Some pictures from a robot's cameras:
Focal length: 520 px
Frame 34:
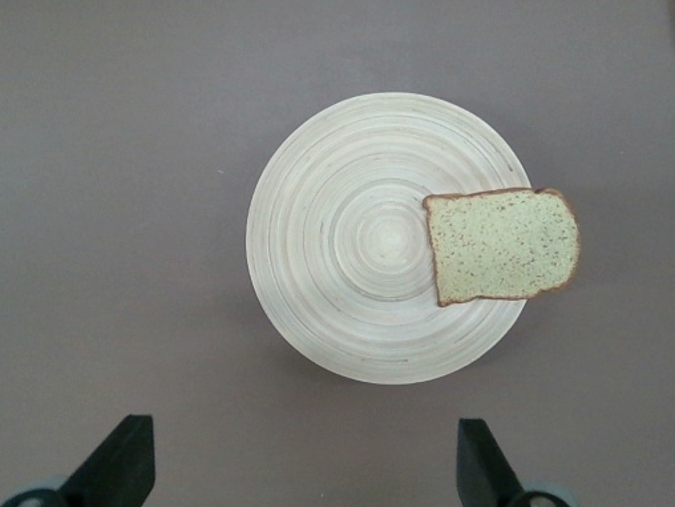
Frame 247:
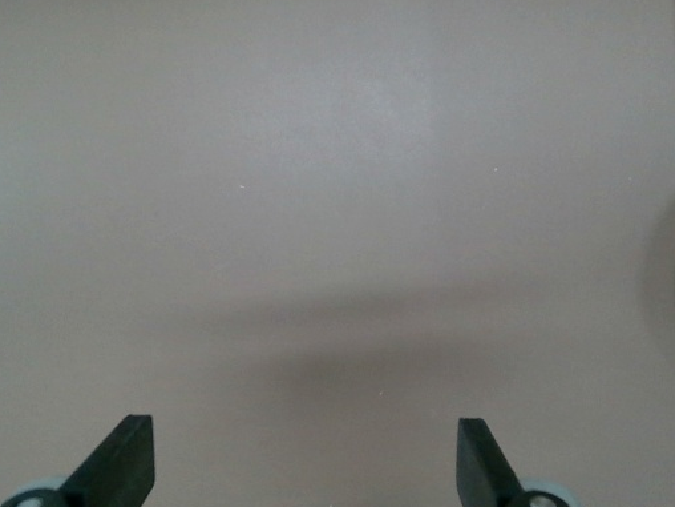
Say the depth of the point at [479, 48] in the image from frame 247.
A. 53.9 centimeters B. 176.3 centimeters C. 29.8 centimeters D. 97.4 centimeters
A.
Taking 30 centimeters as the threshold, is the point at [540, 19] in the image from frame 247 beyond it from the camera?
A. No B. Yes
B.
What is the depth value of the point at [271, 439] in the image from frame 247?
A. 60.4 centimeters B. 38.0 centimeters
A.
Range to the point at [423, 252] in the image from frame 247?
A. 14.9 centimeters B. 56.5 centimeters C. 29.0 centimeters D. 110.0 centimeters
B.
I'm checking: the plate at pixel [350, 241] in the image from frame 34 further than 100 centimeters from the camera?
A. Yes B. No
B.
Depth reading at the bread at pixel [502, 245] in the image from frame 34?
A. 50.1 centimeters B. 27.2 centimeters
A.
